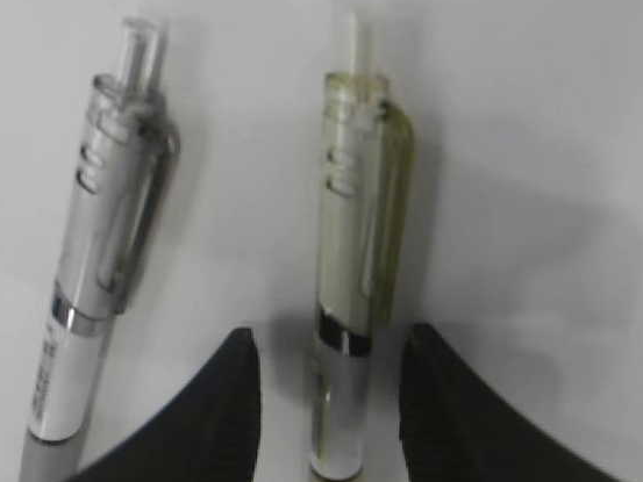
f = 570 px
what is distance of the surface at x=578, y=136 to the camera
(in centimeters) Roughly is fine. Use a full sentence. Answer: In camera coordinates, the surface at x=578, y=136 has a depth of 10 centimeters.
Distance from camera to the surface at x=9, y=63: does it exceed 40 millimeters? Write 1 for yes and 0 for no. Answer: 1
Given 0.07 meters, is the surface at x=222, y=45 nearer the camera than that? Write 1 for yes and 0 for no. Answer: 0
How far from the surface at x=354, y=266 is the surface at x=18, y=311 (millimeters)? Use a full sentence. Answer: The estimated distance from the surface at x=354, y=266 to the surface at x=18, y=311 is 81 millimeters.
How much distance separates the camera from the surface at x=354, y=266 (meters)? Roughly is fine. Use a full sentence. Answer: Relative to the camera, the surface at x=354, y=266 sits at a depth of 0.11 meters.
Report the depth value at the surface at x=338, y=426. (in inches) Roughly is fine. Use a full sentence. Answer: The camera is separated from the surface at x=338, y=426 by 5 inches.
